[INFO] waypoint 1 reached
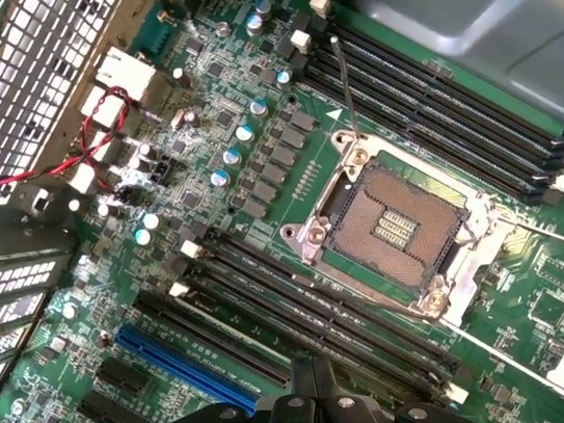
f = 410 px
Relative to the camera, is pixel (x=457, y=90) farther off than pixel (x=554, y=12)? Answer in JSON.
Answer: {"estimate": true}
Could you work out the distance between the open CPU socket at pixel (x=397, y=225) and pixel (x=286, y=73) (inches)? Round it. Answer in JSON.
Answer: {"estimate_in": 4}
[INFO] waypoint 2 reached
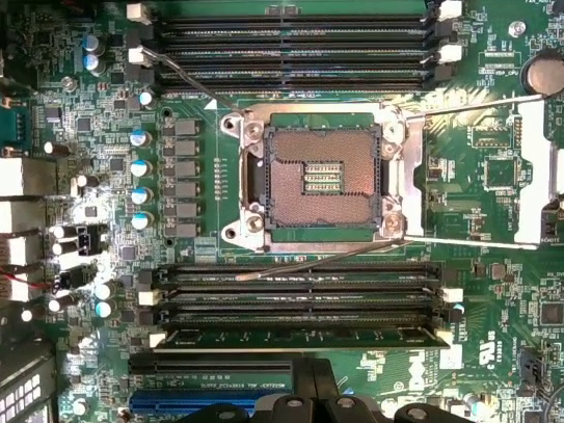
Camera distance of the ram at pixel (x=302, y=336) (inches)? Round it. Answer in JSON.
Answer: {"estimate_in": 8}
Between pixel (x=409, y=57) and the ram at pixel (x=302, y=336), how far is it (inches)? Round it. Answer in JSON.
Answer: {"estimate_in": 6}
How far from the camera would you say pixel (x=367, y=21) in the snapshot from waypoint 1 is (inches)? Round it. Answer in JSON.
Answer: {"estimate_in": 9}
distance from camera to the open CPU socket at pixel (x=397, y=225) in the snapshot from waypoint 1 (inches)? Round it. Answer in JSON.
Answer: {"estimate_in": 8}
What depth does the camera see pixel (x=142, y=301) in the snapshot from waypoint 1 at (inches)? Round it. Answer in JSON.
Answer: {"estimate_in": 8}
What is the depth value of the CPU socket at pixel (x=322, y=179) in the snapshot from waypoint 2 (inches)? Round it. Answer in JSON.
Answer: {"estimate_in": 8}
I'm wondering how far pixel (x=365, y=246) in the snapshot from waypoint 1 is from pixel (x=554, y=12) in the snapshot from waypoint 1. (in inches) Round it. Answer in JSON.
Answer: {"estimate_in": 5}
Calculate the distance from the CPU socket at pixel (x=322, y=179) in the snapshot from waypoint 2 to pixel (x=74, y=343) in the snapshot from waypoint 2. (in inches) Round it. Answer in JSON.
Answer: {"estimate_in": 6}
